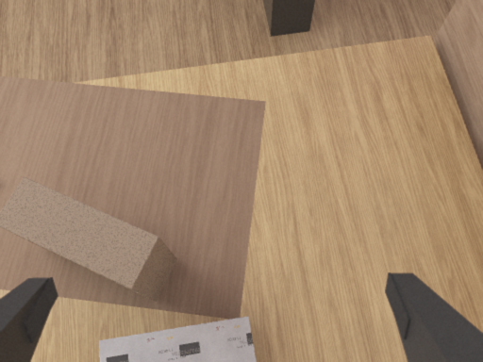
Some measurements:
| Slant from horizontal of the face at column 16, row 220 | 0° |
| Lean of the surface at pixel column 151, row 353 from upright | 77° |
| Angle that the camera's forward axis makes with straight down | 22° |
